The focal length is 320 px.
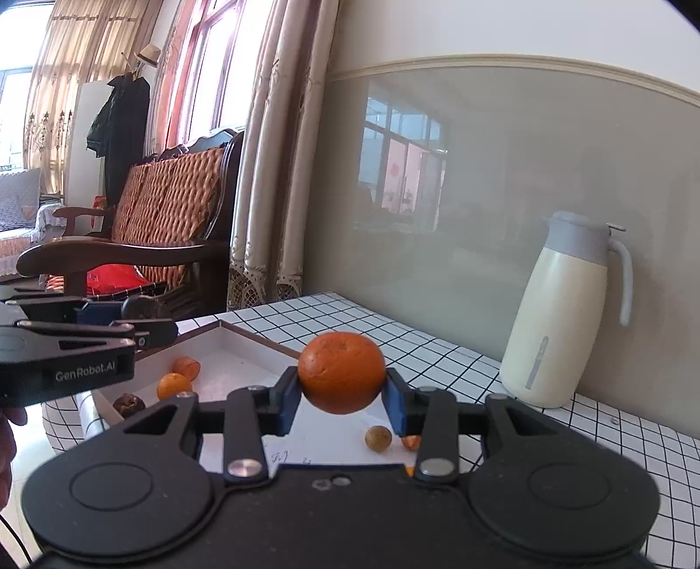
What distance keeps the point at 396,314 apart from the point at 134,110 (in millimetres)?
2226

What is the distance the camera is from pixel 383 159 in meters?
0.649

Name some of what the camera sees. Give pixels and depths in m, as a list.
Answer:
- brown wrinkled fruit (127, 403): 0.254 m
- cream jug (564, 315): 0.353 m
- small tan round fruit (377, 439): 0.287 m
- wooden bench (145, 228): 1.201 m

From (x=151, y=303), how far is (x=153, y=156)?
1.848 metres

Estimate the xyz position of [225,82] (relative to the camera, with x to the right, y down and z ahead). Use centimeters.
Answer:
(-56.3, -102.5, 123.2)

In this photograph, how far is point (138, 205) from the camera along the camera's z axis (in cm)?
138.7

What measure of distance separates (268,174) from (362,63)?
367 millimetres

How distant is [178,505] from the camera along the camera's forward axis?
0.135 feet

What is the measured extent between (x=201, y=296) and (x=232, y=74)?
1113 mm

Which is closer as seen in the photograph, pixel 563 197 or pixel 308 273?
pixel 563 197

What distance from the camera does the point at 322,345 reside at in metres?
0.135

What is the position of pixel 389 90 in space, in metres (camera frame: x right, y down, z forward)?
(0.101, -0.456, 0.610)

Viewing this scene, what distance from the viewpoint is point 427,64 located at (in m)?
0.538

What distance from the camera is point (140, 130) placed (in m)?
1.674

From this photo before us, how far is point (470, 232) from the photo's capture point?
54.7 centimetres

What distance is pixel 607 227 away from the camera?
31.8 cm

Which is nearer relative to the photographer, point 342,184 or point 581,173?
point 581,173

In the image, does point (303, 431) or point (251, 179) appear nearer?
point (303, 431)
